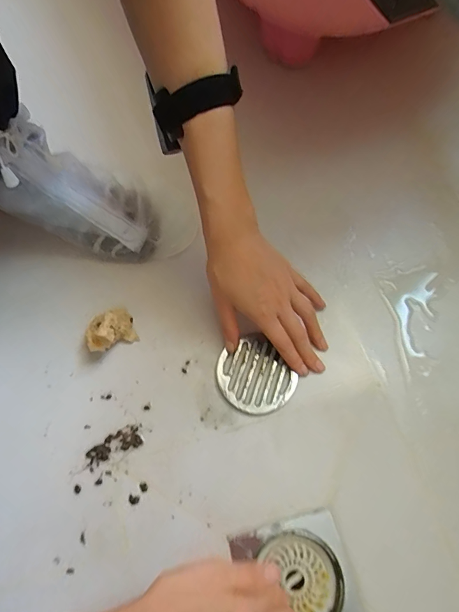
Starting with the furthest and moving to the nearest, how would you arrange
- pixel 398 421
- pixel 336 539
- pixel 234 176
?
1. pixel 398 421
2. pixel 336 539
3. pixel 234 176

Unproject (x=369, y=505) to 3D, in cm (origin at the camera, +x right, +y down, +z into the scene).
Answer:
(13.2, 18.7, 35.9)

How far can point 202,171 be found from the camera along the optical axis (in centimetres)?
30.3

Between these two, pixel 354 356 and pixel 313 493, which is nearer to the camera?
pixel 313 493

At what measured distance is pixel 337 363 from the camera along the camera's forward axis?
399mm

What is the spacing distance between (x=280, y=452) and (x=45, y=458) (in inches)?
8.99

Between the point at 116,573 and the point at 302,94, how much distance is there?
80.9cm

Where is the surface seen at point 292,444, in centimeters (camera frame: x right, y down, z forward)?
(6.2, 13.6, 37.4)

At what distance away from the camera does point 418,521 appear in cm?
35.3

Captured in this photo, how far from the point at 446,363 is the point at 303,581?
0.837 feet

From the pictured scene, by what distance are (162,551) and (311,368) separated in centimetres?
21.7

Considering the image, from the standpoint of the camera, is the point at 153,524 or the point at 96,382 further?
the point at 96,382

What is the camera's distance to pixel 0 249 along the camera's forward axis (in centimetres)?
48.2

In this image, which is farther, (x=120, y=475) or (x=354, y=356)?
(x=354, y=356)

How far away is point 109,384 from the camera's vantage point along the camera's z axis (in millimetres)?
392

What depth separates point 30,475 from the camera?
14.43 inches

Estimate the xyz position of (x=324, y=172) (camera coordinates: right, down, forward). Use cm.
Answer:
(19.7, -27.6, 78.8)

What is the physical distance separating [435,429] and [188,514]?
0.253 meters

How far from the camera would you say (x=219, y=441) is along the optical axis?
0.372m

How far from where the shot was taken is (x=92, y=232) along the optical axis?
420mm

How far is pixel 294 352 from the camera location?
1.243 feet

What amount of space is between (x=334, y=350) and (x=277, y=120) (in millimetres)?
616

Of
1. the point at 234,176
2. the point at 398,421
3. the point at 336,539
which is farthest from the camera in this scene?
the point at 398,421
